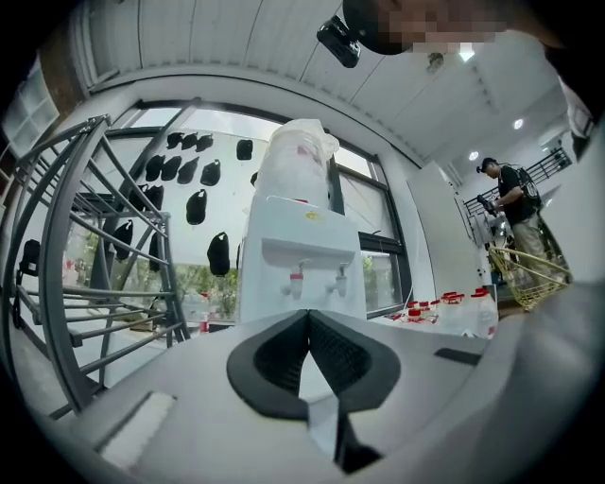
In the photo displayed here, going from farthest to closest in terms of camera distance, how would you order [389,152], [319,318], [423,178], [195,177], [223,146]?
[389,152]
[423,178]
[223,146]
[195,177]
[319,318]

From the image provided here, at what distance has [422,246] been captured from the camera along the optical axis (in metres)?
1.193

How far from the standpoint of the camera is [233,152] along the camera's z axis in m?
1.014

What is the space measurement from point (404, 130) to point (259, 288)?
2.776m

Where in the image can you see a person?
(515, 203)

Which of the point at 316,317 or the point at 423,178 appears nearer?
the point at 316,317

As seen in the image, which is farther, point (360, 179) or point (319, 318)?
point (360, 179)

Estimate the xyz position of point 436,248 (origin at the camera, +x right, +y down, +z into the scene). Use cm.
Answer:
(125.2, 6.8, 107.6)

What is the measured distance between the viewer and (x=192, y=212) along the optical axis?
2.537 ft

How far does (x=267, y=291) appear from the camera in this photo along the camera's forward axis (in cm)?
26.9

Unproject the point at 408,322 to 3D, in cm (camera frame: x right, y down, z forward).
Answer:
(50.8, 40.0, 54.9)

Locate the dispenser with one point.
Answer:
(301, 256)

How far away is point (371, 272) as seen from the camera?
4.152ft

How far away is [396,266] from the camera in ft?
4.709

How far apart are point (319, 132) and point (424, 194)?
1352 millimetres

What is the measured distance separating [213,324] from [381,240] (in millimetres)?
1486

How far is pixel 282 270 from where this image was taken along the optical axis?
0.966 feet

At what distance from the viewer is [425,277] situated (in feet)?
3.715

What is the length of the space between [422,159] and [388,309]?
2774 millimetres
